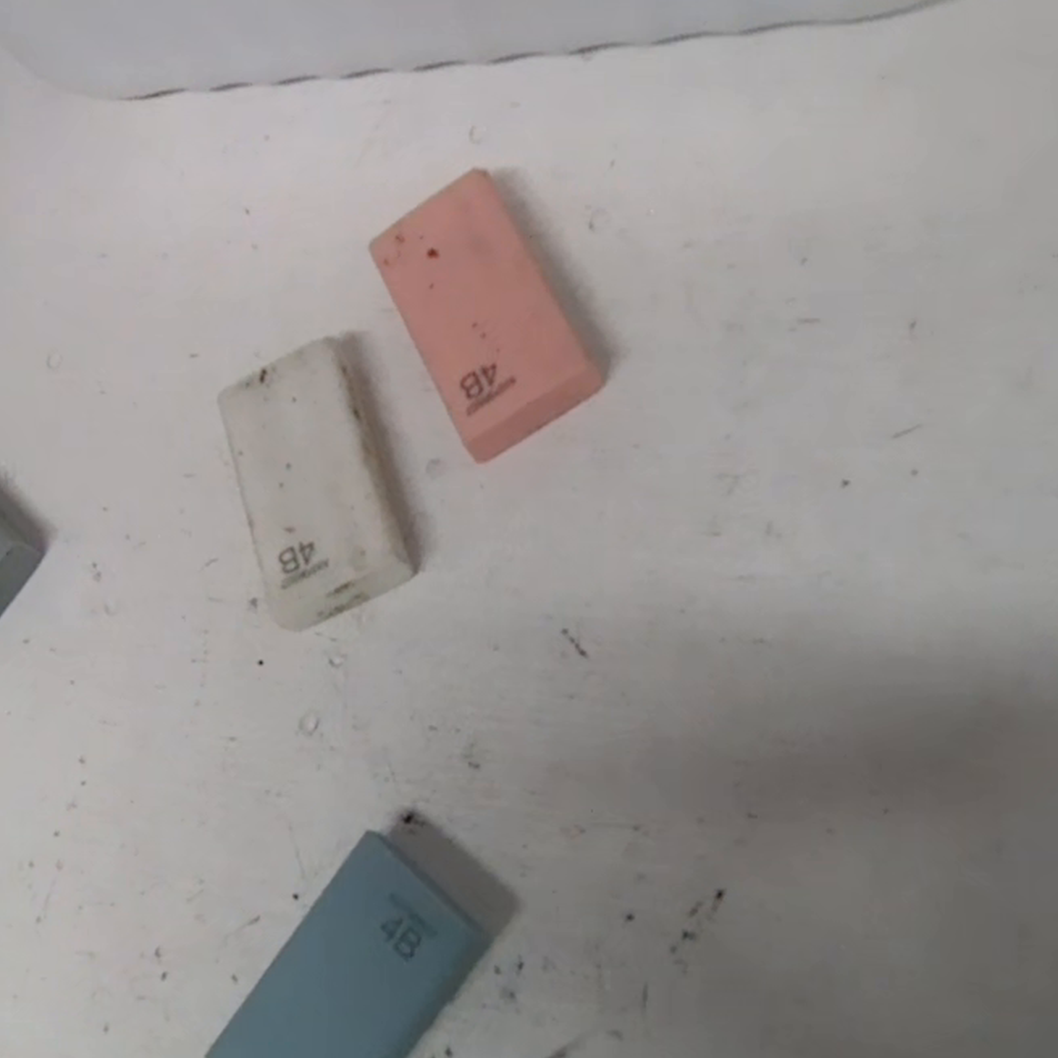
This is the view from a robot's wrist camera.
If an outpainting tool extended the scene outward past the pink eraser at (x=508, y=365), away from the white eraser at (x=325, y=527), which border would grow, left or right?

Right.

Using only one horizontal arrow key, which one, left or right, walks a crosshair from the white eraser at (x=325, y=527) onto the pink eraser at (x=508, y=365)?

Right.

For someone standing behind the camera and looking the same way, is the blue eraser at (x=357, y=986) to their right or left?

Left.

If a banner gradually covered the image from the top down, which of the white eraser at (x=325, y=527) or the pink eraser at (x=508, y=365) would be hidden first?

The pink eraser.

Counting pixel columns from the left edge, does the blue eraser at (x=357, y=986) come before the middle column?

Yes.

